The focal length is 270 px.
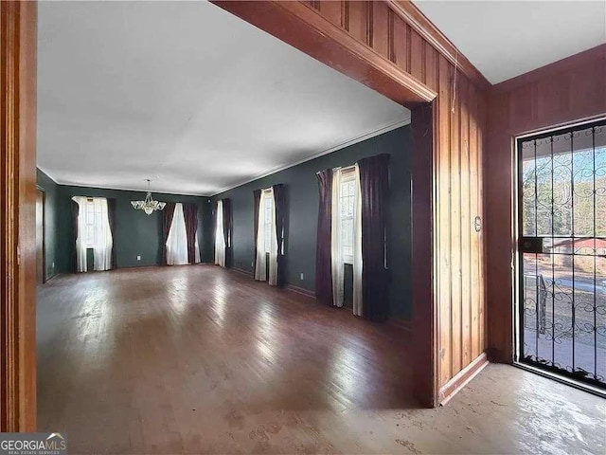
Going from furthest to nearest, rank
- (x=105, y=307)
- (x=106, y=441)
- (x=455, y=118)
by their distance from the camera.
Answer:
(x=105, y=307) → (x=455, y=118) → (x=106, y=441)

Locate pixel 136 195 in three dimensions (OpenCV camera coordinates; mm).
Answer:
(-5426, -1036, 8789)

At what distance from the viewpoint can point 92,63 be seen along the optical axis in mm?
2105

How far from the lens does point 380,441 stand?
4.99 ft

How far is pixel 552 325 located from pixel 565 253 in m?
0.64

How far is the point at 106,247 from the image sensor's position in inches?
322

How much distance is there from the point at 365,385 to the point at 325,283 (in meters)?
2.32

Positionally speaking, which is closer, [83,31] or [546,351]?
[83,31]

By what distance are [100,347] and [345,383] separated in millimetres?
2491

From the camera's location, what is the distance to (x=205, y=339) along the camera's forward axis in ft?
9.72

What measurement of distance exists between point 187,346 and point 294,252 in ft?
9.54

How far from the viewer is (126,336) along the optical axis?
9.99ft

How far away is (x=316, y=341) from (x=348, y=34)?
2706 mm

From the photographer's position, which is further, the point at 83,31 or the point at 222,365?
the point at 222,365

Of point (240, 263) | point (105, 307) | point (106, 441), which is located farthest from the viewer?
point (240, 263)

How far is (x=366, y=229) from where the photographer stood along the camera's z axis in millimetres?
3648

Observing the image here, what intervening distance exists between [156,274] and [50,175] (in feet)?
11.0

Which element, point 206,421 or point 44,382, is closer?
point 206,421

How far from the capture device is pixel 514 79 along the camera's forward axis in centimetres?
223

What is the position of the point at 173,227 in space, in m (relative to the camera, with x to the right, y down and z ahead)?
(-4.46, 0.02, 9.30)

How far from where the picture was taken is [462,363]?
6.90 feet

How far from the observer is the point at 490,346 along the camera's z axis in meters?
2.43

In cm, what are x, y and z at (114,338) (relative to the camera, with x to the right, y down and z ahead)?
(-210, 124, 299)
